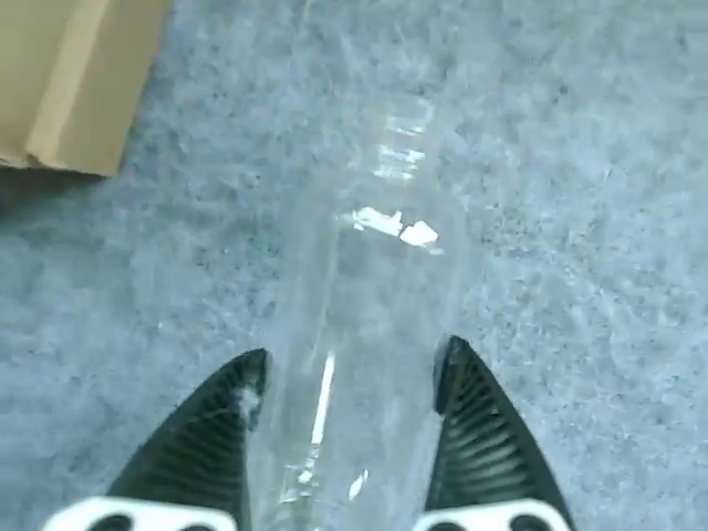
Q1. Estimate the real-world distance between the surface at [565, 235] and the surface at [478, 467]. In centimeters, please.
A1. That's roughly 9.5 cm.

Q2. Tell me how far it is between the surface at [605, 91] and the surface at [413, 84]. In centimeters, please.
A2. Approximately 6.1 cm.

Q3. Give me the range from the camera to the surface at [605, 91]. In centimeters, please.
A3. I'd estimate 15.6 cm.

